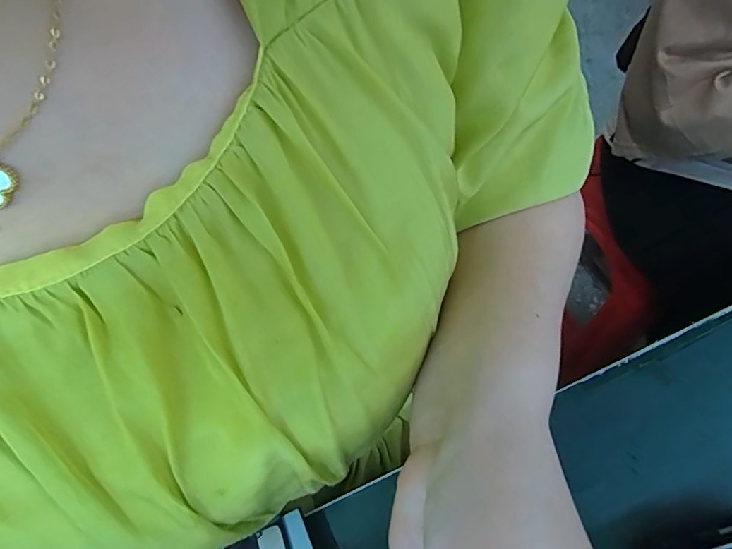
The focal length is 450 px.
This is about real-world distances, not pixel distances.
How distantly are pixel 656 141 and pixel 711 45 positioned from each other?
94 millimetres

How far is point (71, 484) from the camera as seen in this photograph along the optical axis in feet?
0.462

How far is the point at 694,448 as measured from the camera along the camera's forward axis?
9.68 inches

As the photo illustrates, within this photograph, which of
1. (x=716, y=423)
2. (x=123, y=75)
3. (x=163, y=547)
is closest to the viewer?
(x=123, y=75)

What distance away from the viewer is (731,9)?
328 mm

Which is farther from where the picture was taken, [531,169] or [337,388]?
[531,169]

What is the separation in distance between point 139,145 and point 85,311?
0.165ft

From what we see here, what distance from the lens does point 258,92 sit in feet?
0.440

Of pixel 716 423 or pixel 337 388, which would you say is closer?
pixel 337 388

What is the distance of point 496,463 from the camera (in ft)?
0.408

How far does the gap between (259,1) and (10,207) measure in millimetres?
90

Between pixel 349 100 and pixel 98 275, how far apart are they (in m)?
0.088

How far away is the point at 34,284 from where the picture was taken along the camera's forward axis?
136 millimetres

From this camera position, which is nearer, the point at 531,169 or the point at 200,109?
the point at 200,109

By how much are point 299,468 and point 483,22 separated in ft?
0.552

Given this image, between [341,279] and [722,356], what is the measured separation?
274 millimetres

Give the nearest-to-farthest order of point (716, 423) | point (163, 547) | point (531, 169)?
1. point (163, 547)
2. point (531, 169)
3. point (716, 423)

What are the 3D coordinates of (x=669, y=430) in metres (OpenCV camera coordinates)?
(0.185, 0.094, 0.253)

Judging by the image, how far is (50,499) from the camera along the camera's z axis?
0.465 ft

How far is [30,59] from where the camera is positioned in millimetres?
127

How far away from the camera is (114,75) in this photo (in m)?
0.134

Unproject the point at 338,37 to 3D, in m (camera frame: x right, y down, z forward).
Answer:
(-0.007, -0.067, 0.137)

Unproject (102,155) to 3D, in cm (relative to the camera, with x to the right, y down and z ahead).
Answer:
(-7.4, -3.3, 14.1)
